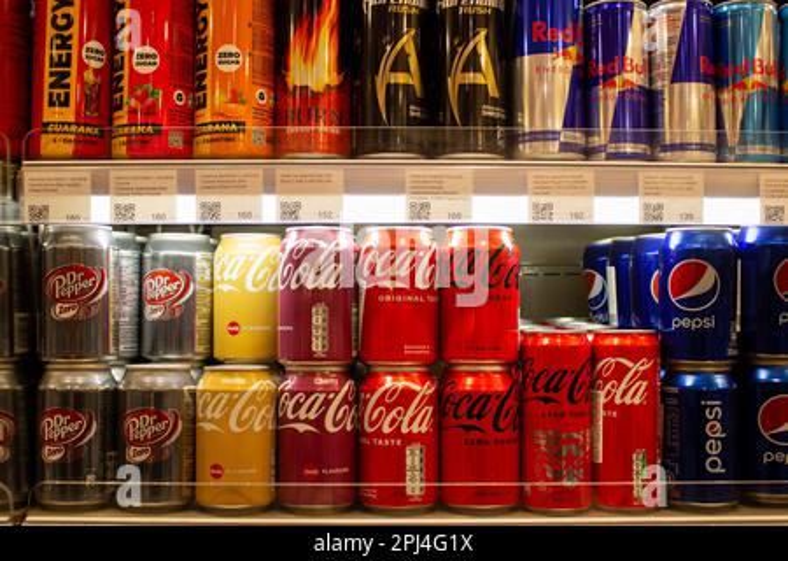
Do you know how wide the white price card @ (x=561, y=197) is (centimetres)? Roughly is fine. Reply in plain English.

About 5 cm across.

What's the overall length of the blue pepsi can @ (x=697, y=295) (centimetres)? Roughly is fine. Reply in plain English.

Probably 11 cm.

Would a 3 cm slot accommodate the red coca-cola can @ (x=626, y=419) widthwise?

no

